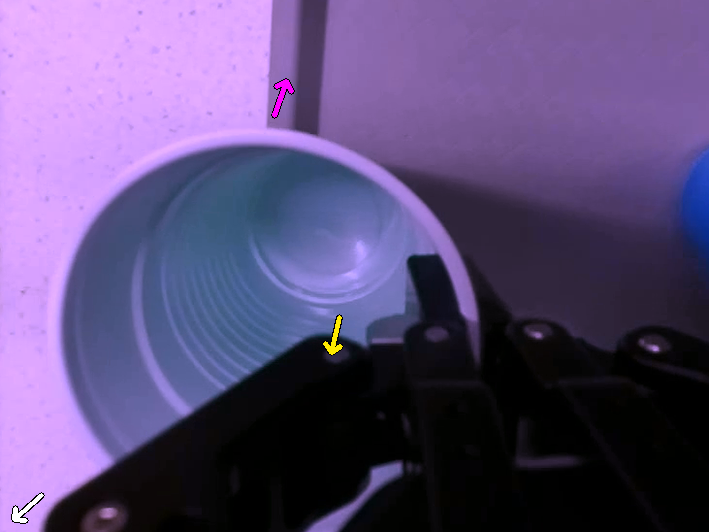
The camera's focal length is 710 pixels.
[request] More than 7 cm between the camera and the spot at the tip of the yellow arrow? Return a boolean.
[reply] true
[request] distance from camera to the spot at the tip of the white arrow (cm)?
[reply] 40.0 cm
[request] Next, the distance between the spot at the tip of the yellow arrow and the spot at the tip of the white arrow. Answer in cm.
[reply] 35.9 cm
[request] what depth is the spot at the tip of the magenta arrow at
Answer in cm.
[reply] 28.3 cm
